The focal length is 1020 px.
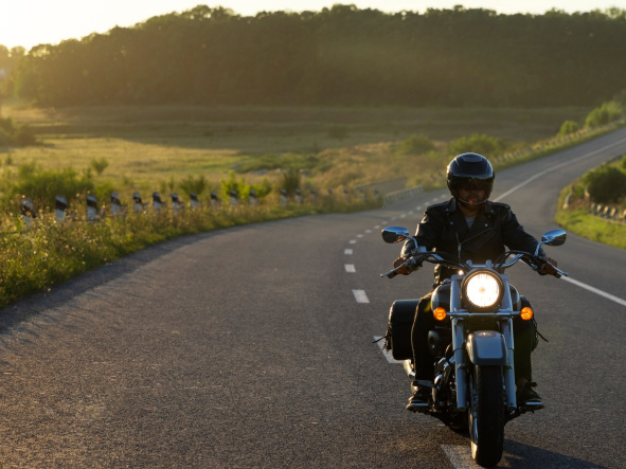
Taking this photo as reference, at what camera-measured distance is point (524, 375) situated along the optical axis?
18.8ft

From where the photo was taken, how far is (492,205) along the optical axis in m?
6.17

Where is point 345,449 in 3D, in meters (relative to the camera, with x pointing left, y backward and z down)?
(-0.18, -5.70, 1.20)

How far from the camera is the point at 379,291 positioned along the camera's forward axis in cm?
1380

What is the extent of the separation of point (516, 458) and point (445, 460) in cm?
40

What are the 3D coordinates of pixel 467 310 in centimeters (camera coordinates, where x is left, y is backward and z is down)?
(-82, -539, 40)

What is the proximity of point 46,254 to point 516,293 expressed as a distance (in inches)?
410

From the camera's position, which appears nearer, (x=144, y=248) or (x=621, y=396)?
(x=621, y=396)

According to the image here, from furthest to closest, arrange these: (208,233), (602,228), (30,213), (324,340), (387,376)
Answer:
(602,228), (208,233), (30,213), (324,340), (387,376)

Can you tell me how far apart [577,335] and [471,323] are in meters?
5.22

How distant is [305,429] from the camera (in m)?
6.14

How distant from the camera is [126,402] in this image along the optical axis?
679 cm

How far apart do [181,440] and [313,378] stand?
2.06 metres

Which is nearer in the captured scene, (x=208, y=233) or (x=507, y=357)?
(x=507, y=357)

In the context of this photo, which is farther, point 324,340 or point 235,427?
point 324,340

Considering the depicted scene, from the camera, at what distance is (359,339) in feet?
31.8

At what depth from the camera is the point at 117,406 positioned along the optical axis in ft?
22.0

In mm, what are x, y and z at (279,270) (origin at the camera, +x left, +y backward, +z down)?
(548, -16556, 585)

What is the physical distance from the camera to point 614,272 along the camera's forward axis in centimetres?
1806

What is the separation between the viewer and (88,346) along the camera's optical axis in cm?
902

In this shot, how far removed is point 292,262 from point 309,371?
33.5ft

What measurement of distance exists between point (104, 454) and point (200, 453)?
20.3 inches

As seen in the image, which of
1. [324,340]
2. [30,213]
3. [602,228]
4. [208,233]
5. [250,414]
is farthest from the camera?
[602,228]
